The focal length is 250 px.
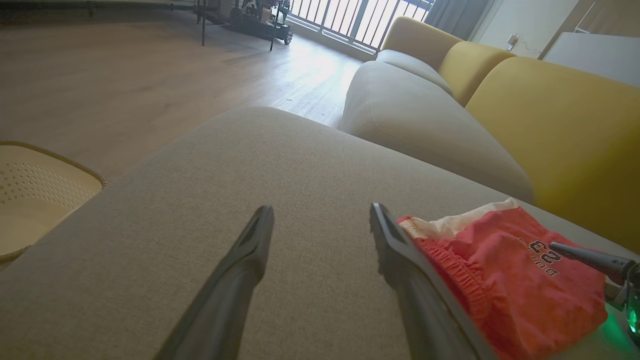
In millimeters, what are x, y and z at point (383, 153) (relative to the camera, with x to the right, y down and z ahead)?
(114, -34, 439)

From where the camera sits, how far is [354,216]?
0.908 ft

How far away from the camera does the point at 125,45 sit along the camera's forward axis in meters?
1.28

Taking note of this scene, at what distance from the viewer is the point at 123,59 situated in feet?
3.80

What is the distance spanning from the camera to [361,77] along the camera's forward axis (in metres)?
1.14

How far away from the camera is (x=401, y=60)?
5.578 ft

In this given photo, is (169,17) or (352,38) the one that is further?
(352,38)

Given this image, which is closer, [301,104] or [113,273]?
[113,273]

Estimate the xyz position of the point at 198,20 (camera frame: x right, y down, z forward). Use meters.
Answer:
(-1.037, -1.308, 2.060)

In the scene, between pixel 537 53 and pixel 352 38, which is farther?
pixel 352 38

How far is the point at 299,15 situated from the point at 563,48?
8.845 feet

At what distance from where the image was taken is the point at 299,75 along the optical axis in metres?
1.78

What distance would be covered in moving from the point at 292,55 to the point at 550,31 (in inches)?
71.08

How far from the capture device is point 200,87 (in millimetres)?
1178

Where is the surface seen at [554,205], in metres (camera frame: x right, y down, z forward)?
(0.659, 0.093, 0.662)

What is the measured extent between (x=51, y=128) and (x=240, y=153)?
828 mm

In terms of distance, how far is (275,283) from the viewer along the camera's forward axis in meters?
0.20

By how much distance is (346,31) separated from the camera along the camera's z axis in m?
3.03

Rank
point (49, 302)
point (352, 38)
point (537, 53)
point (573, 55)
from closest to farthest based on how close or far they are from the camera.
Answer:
point (49, 302) → point (573, 55) → point (537, 53) → point (352, 38)

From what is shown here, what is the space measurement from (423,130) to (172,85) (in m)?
1.09

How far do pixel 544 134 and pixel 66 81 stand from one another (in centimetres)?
173.5

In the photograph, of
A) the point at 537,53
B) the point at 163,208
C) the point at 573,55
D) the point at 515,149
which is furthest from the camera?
the point at 537,53

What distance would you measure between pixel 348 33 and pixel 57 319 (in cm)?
346.1
